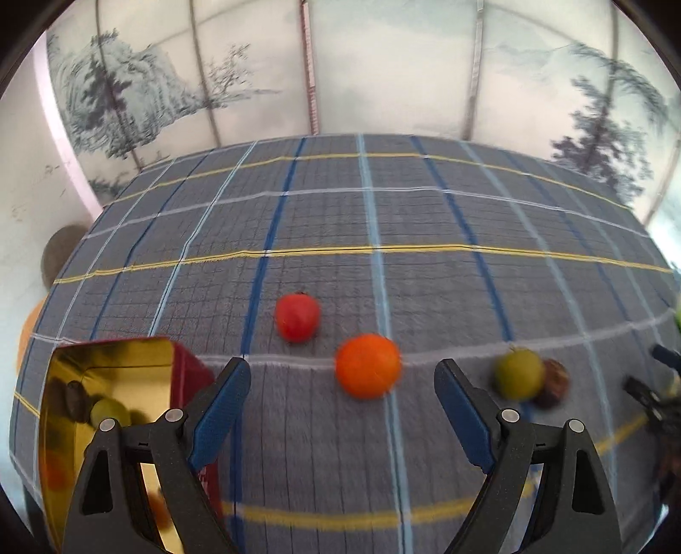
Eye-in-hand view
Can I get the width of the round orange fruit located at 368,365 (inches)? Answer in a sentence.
The width across the round orange fruit located at 368,365 works out to 1.6 inches.

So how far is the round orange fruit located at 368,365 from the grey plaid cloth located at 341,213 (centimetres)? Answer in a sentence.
Measured in 3D, the distance from the round orange fruit located at 368,365 to the grey plaid cloth located at 341,213 is 18.3 centimetres.

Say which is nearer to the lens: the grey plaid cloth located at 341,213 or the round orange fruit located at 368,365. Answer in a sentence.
In the comparison between the grey plaid cloth located at 341,213 and the round orange fruit located at 368,365, the closer to the camera is the round orange fruit.

